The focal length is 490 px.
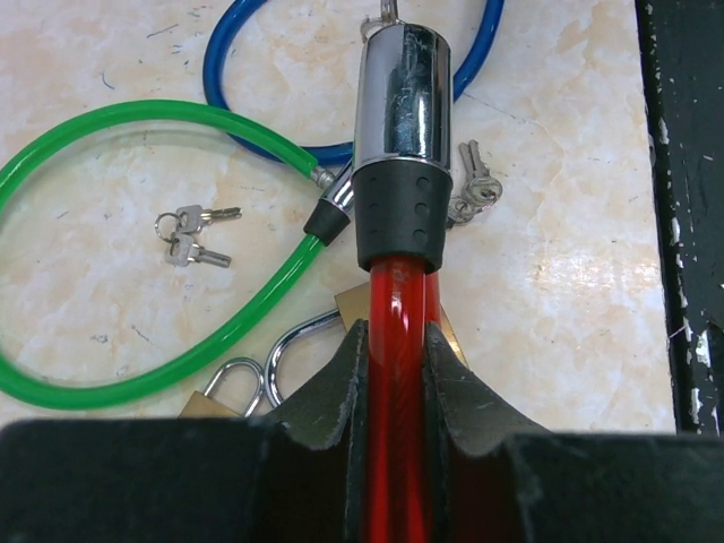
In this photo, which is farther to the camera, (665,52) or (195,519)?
(665,52)

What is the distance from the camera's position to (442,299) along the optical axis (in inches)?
10.43

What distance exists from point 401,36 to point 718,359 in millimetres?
225

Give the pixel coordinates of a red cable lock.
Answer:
[397,306]

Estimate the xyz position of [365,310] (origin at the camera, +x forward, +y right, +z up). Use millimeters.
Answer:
(253, 3, -20)

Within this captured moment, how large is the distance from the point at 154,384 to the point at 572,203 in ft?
0.82

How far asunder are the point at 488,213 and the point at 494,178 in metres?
0.02

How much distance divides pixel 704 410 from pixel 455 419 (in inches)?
8.44

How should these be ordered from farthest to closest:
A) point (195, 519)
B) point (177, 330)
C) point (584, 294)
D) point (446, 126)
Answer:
point (177, 330) > point (584, 294) > point (446, 126) > point (195, 519)

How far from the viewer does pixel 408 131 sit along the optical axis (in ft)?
0.37

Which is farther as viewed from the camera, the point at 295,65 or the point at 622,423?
the point at 295,65

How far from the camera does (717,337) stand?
0.764 ft

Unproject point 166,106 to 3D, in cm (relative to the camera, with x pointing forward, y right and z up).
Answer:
(31.1, -12.0, 10.2)

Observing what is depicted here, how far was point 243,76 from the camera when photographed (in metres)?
0.34

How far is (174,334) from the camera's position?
28.4 centimetres

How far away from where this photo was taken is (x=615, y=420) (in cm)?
23.0

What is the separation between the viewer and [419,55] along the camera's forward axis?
0.12 metres

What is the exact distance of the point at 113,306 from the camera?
0.30m
